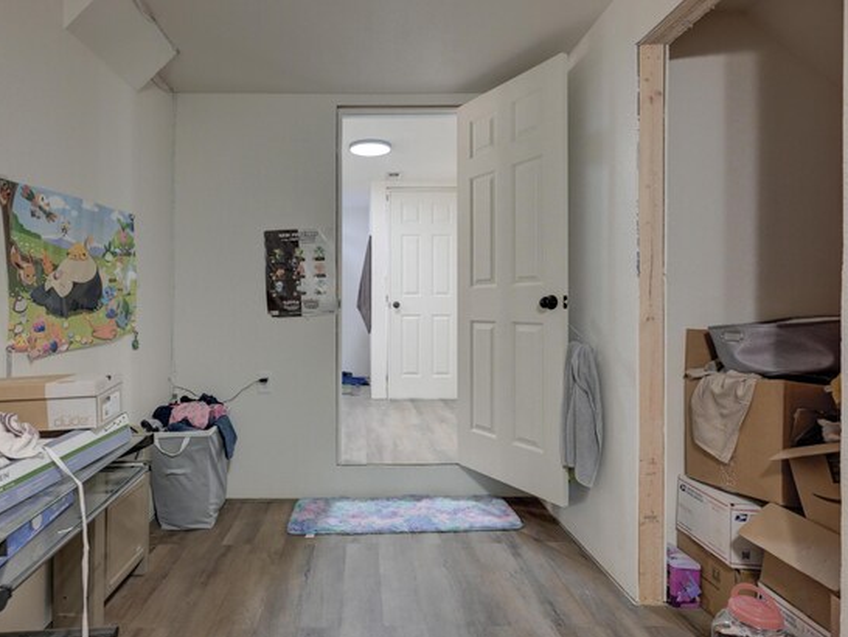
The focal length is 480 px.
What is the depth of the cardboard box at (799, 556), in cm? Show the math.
Edge pixels: (747, 521), (840, 591)
Actual span: about 32.4 cm
Span in the image = sqrt((840 - 747)^2 + (591 - 521)^2) = 116 px
Depth = focal length * actual span / span in the image = 480 * 32.4 / 116 = 134.1 cm
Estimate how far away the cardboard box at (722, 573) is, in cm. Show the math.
Edge pixels: (676, 538), (758, 579)
Actual span: about 31.7 cm
Span in the image = sqrt((758 - 676)^2 + (579 - 538)^2) = 92 px
Depth = focal length * actual span / span in the image = 480 * 31.7 / 92 = 165.4 cm
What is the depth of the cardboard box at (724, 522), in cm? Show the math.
Edge pixels: (676, 519), (762, 552)
Actual span: about 31.5 cm
Span in the image = sqrt((762 - 676)^2 + (552 - 519)^2) = 92 px
Depth = focal length * actual span / span in the image = 480 * 31.5 / 92 = 164.3 cm
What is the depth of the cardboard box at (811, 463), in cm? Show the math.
Edge pixels: (810, 409), (812, 521)
Actual span: about 32.1 cm
Span in the image = sqrt((812 - 810)^2 + (521 - 409)^2) = 112 px
Depth = focal length * actual span / span in the image = 480 * 32.1 / 112 = 137.6 cm
